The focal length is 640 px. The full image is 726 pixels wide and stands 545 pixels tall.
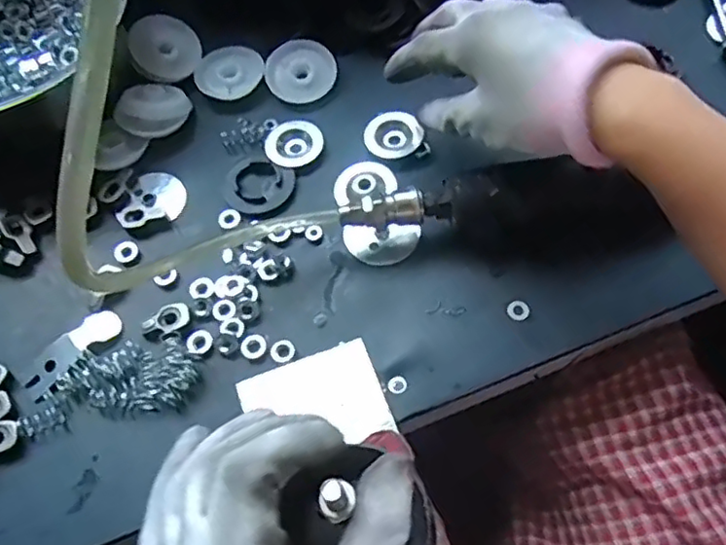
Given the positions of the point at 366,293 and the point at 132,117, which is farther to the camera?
the point at 132,117

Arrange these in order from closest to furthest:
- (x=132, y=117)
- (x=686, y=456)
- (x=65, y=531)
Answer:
1. (x=65, y=531)
2. (x=686, y=456)
3. (x=132, y=117)

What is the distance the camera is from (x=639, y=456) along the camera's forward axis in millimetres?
377

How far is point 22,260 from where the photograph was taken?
397mm

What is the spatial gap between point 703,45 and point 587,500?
32.3cm

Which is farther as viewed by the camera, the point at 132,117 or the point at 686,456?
the point at 132,117

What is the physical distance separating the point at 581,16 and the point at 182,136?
1.019ft

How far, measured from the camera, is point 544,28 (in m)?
0.302

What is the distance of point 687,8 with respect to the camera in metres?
0.468

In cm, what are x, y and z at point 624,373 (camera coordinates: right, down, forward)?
(15.9, 6.1, 38.9)

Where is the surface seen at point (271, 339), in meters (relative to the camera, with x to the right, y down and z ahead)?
(-0.053, 0.038, 0.366)

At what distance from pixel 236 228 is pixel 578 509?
0.914 ft

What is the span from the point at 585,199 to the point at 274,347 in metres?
0.199

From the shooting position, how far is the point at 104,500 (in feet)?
1.093

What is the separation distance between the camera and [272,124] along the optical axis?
44.0cm

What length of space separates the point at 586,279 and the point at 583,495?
0.456 feet

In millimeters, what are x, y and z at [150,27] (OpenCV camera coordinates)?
(-153, -176, 459)

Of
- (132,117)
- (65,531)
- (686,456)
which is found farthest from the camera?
(132,117)

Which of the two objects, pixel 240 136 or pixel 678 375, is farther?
pixel 240 136

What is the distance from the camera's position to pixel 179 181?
0.428 meters

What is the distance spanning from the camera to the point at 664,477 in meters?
0.366

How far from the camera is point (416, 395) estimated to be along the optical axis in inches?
13.72

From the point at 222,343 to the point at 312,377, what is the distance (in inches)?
2.27
